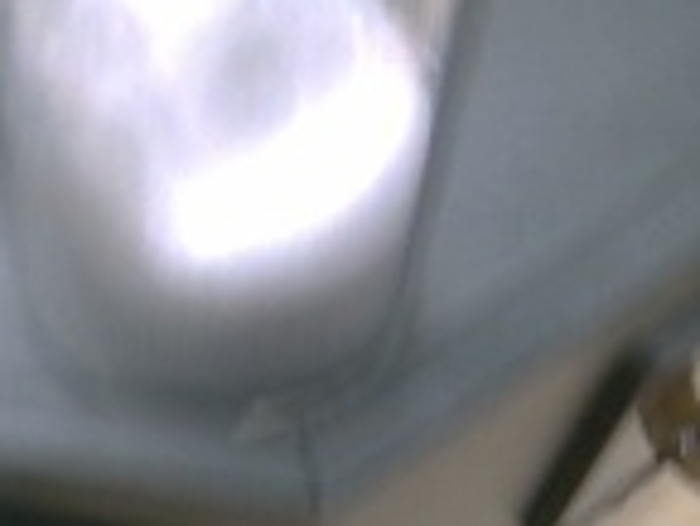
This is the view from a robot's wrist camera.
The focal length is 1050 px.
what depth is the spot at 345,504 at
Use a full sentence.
From the look of it, the spot at 345,504 is 138 mm from the camera.

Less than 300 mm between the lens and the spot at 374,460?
yes

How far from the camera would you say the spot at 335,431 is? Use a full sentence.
The distance from the camera to the spot at 335,431 is 141 mm.

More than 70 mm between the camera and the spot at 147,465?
yes

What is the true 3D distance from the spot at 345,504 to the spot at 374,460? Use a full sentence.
The real-world distance between the spot at 345,504 and the spot at 374,460 is approximately 7 mm.

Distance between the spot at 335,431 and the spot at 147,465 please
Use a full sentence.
In the real scene, the spot at 335,431 and the spot at 147,465 are separated by 25 mm, point to point.

